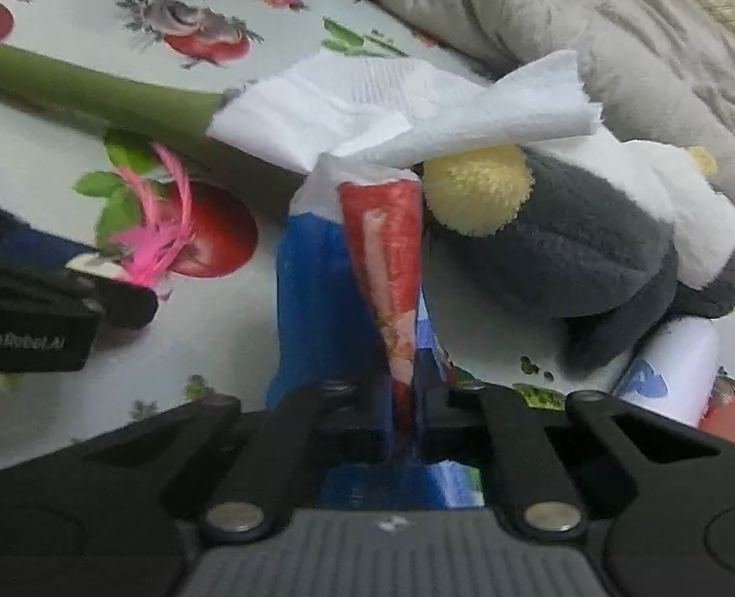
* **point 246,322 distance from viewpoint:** 26 cm
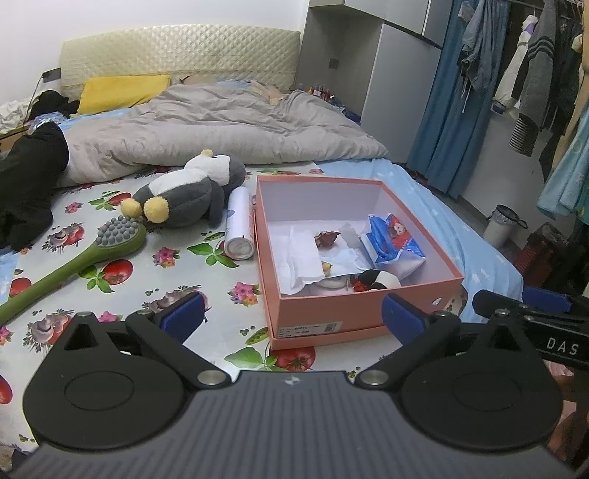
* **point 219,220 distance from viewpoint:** 60 cm
